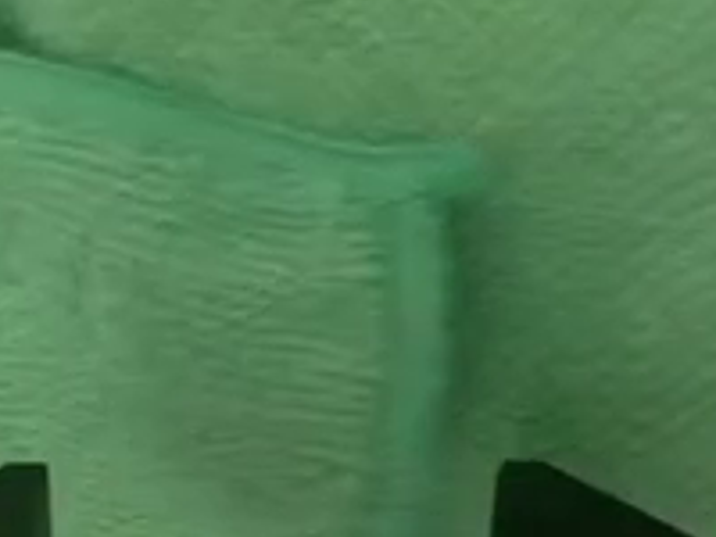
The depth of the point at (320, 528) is 12.8 centimetres.
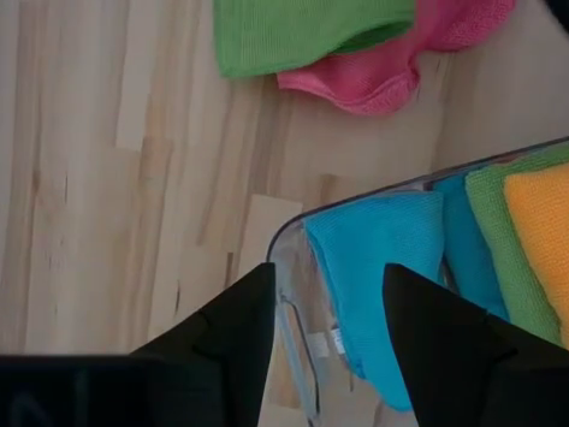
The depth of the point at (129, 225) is 32.8 centimetres.
